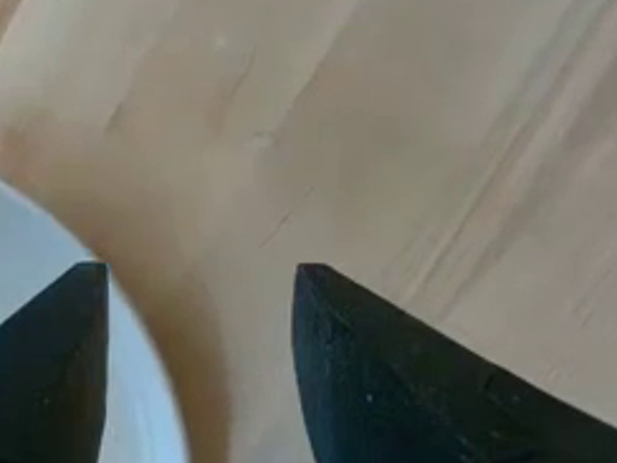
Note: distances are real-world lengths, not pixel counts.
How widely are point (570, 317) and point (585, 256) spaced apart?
0.017 m

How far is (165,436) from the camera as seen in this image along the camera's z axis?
9.25 inches

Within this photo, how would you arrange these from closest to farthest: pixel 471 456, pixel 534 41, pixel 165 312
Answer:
pixel 471 456
pixel 534 41
pixel 165 312

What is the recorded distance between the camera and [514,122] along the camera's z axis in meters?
0.232

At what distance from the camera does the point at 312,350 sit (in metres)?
0.099

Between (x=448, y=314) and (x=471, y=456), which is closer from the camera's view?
(x=471, y=456)

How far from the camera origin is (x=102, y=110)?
0.241 meters

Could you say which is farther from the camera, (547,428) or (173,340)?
(173,340)

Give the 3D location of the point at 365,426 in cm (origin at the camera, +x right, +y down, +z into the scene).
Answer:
(0.5, 1.9, 8.5)

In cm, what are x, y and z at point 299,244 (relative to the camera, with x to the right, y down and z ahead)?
(-0.4, 0.3, 24.3)

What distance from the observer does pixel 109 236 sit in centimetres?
24.8

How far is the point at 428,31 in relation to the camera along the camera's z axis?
0.230 m

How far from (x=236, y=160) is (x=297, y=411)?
76 mm

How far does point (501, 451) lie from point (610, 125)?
18.1 centimetres

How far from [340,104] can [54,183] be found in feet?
0.296

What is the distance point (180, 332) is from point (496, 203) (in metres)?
0.098

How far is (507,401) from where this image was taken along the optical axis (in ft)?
0.245

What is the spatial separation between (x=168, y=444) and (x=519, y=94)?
0.135m

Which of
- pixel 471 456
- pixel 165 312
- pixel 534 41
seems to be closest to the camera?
pixel 471 456

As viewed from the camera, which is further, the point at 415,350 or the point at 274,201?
the point at 274,201

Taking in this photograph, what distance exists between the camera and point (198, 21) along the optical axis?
234 mm

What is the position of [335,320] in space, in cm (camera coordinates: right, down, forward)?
(0.2, 0.9, 9.1)

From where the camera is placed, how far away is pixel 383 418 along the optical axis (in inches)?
3.21
